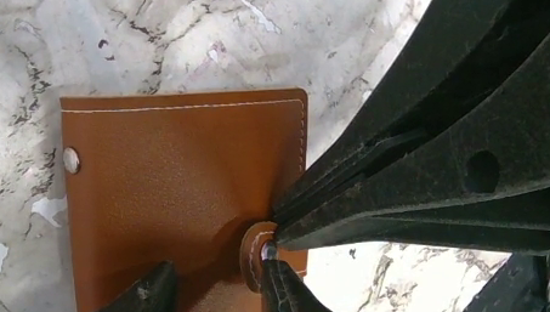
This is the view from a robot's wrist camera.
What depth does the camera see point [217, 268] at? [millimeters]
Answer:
158
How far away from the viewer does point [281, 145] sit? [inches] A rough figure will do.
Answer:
7
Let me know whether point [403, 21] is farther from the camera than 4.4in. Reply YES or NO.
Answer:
YES
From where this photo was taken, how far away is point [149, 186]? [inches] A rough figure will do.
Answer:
6
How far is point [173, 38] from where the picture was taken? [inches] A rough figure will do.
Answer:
6
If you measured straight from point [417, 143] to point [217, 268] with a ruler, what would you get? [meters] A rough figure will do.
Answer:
0.07
